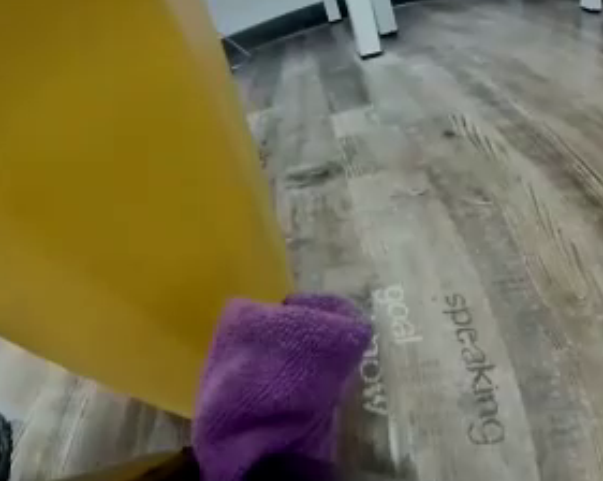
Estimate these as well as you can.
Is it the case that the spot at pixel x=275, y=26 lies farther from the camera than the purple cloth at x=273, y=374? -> yes
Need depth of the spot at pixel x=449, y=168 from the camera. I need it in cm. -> 39.7cm
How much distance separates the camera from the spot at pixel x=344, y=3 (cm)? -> 131.0cm
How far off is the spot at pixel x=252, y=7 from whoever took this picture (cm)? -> 129.8cm
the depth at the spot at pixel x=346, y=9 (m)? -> 1.327m
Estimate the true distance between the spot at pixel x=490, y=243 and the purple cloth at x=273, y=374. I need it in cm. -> 28.1cm
